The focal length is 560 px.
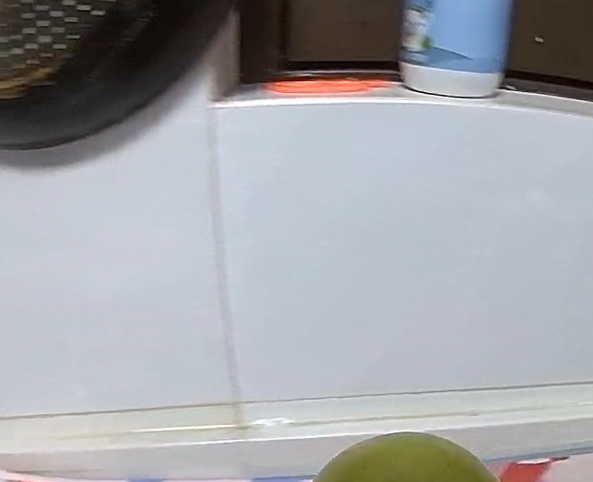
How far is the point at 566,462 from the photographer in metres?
0.331

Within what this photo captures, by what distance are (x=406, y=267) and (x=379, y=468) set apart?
227 mm

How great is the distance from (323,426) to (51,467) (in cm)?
19.6

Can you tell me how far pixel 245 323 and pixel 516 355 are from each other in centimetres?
17.4

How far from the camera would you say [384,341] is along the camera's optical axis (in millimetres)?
331

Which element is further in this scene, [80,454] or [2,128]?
[80,454]

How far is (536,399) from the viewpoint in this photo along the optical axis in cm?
34.2

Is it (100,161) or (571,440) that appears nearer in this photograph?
(100,161)

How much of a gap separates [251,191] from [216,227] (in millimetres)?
28

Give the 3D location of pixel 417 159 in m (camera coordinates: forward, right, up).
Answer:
(0.293, 0.063, 0.045)

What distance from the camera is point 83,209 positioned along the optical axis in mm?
302

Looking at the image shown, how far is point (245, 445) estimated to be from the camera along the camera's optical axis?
1.107 feet

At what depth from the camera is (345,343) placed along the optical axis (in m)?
0.330

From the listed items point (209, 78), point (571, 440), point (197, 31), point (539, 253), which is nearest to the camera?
point (197, 31)

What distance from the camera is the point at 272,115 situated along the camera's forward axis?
0.941 ft

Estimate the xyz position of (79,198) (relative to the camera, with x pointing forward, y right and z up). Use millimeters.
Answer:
(300, -122, 30)

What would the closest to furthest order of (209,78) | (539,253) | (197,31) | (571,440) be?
(197,31) → (209,78) → (539,253) → (571,440)

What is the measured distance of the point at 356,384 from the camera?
1.118 feet

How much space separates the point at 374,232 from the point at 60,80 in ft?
0.611

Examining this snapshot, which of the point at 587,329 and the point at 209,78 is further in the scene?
the point at 587,329

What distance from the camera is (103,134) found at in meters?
0.288

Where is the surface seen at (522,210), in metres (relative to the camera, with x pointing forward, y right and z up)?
(0.301, 0.127, 0.021)

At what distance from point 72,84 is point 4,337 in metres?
0.173
